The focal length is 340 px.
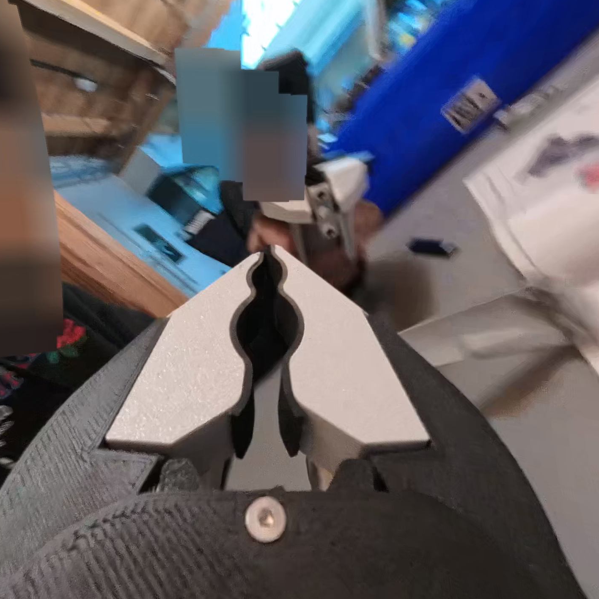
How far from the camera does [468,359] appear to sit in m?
0.171

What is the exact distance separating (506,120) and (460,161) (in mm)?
51

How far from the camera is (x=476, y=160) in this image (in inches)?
12.73

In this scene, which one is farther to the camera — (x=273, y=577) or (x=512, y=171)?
(x=512, y=171)

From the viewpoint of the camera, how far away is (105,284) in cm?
77.9

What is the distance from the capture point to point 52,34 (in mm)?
2964

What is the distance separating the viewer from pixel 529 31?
31.0 centimetres

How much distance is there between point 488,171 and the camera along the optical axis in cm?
28.4

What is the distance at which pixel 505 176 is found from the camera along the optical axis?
0.860 feet

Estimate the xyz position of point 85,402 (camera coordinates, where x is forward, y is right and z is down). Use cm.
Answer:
(6.8, -4.5, 2.1)

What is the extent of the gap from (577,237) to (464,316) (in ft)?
0.185

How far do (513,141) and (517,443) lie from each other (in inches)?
10.17

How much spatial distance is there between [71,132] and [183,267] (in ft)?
7.065

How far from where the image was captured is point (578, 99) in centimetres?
25.8

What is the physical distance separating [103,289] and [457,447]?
2.891 feet

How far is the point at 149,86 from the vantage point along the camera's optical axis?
15.157 ft

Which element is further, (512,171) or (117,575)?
(512,171)

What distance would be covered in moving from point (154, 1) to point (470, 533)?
5548mm

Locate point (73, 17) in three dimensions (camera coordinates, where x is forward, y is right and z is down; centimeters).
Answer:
(269.2, -201.9, -251.5)

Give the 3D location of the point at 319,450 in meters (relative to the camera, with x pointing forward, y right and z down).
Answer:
(0.073, 0.003, 0.031)
